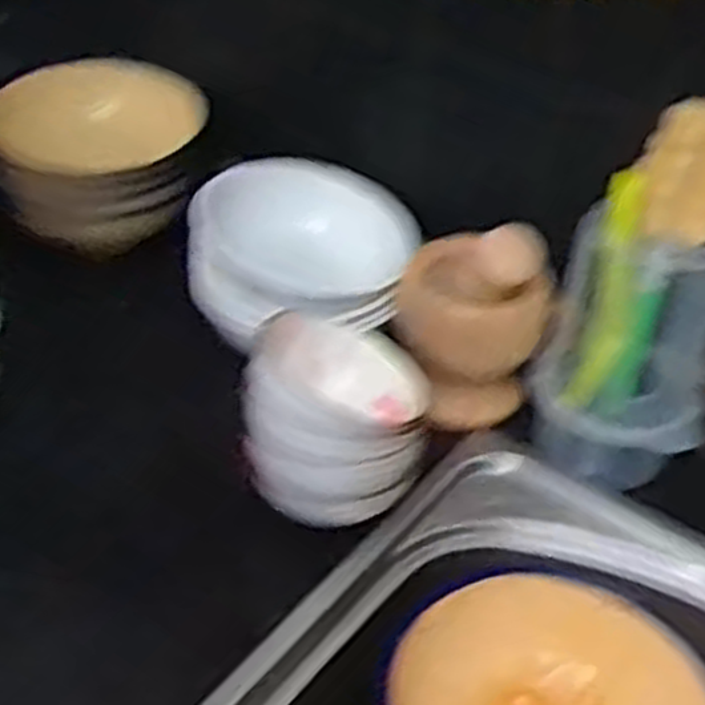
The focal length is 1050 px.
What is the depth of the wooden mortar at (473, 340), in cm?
74.2
